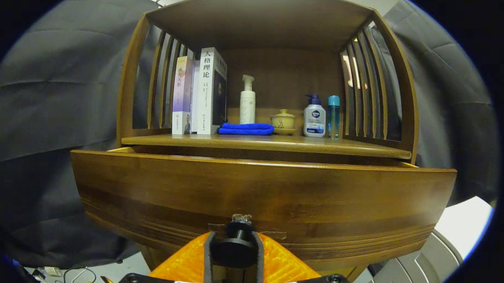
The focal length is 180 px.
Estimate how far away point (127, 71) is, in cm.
27.0
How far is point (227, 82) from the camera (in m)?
0.568
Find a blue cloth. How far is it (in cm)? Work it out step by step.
Pixel: (257, 128)
Endpoints: (219, 128), (273, 129)
Size in the image = √((273 - 219)² + (129 - 128)²) = 54 px
Real size ≈ 13.4 cm
Distance = focal length × real size / size in the image = 180 × 13.4 / 54 = 44.7 cm
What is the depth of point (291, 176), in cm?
14.9
